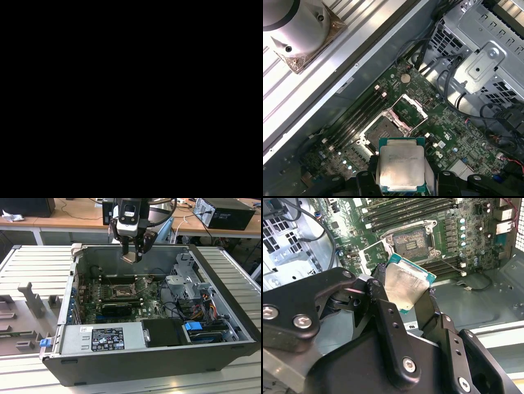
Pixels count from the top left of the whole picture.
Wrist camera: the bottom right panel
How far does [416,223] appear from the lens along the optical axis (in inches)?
10.99

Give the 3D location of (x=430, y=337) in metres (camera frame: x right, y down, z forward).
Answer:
(0.025, 0.028, 0.113)

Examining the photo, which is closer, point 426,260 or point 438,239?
point 438,239

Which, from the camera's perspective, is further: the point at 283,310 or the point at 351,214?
the point at 351,214

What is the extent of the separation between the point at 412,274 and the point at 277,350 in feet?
0.356

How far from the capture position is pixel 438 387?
68 mm

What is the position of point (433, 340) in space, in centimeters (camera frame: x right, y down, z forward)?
(2.6, 2.9, 10.6)

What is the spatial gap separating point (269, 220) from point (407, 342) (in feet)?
0.995

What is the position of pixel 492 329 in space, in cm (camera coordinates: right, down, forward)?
(13.3, 4.5, 21.8)

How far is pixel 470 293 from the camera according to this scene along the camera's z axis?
0.298m

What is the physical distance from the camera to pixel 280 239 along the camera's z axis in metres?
0.266

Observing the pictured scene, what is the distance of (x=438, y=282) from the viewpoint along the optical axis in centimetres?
34.7

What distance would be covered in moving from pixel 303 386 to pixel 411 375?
1.46 inches

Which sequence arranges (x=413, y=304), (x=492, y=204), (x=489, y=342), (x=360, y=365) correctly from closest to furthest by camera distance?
(x=360, y=365), (x=413, y=304), (x=489, y=342), (x=492, y=204)

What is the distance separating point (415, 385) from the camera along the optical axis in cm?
6.3

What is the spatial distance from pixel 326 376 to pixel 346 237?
0.287 meters

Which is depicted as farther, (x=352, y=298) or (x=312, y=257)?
(x=312, y=257)

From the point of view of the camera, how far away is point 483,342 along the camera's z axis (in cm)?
22.9

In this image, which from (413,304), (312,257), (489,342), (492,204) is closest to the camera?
(413,304)

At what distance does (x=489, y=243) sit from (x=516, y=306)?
5.00 inches

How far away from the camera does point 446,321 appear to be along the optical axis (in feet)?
0.378

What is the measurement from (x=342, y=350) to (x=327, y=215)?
28.2 centimetres

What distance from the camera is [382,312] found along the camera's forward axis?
8.3 centimetres
